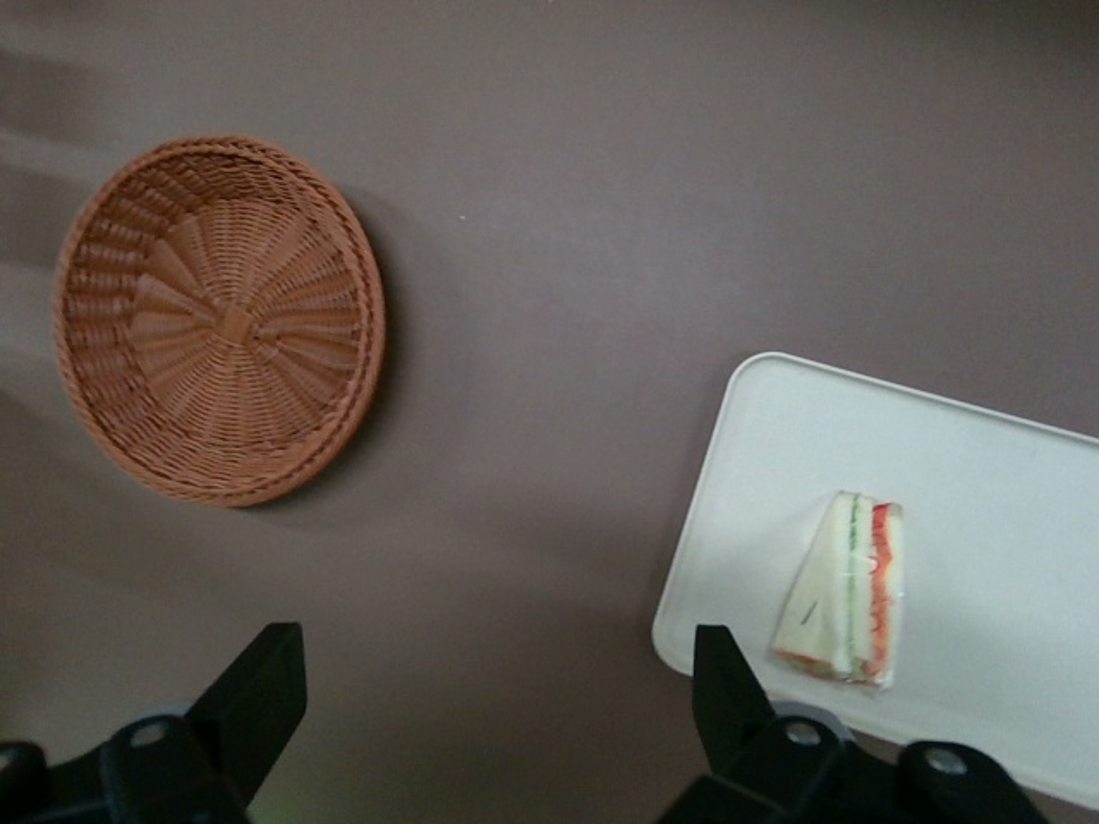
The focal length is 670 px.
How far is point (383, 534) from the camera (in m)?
0.575
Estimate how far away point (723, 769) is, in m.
0.125
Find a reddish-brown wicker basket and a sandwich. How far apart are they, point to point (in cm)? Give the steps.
Reddish-brown wicker basket: at (217, 323), depth: about 57.2 cm
Sandwich: at (838, 587), depth: about 46.1 cm
Offset across the image: about 52.8 cm
Depth offset = 57.2 - 46.1 = 11.1 cm
Distance = sqrt(offset across the image^2 + depth offset^2) = sqrt(52.8^2 + 11.1^2) = 54.0 cm
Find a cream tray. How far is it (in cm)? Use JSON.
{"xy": [1013, 515], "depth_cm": 49.8}
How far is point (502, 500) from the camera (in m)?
0.558
